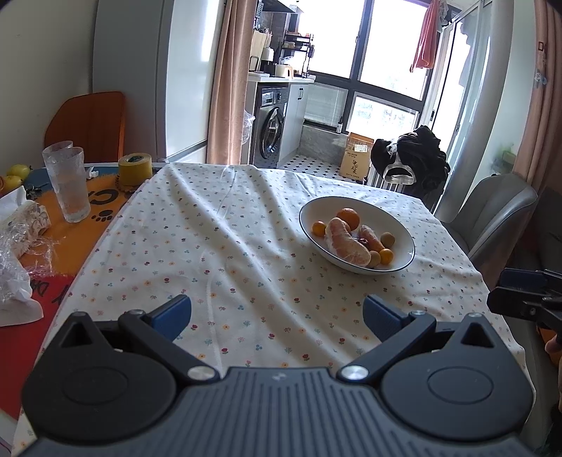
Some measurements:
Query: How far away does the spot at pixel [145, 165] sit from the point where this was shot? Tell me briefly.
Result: It's roughly 50.9cm from the lens.
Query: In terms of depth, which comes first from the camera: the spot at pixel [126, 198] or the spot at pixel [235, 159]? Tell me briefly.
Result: Going with the spot at pixel [126, 198].
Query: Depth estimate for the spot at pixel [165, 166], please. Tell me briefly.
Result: It's about 57.7cm away.
